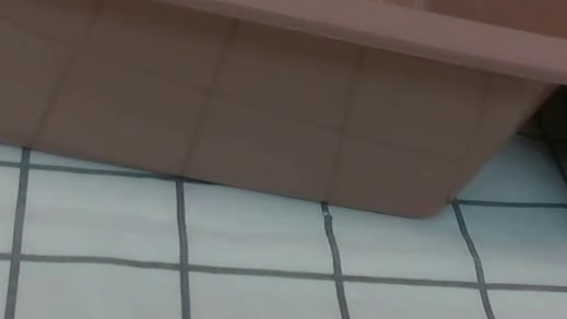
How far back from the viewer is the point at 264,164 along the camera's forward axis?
0.309 metres

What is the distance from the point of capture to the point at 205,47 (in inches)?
10.47

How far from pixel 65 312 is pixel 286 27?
9.9 cm

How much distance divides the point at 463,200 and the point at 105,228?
0.127 m

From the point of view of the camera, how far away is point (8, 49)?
10.77 inches

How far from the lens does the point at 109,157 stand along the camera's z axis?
312 millimetres

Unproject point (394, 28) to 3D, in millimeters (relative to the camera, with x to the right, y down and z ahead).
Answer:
(27, -32, 248)

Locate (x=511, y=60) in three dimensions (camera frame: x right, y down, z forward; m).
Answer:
(0.057, -0.024, 0.250)

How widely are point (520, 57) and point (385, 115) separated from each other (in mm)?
46

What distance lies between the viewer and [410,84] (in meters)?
0.272

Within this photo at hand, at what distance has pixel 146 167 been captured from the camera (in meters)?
0.315

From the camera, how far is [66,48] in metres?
0.272

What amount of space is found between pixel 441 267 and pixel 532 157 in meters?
0.080

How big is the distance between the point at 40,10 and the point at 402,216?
13.8 centimetres

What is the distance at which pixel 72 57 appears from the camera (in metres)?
0.274

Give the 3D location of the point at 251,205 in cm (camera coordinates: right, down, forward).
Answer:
(-1.0, 1.5, 31.9)

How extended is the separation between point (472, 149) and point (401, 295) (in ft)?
0.164

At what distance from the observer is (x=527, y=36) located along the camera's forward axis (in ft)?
0.848

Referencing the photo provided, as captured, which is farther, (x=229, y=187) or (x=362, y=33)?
(x=229, y=187)

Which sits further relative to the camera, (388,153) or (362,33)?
(388,153)

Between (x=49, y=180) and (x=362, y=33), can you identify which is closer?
(x=362, y=33)
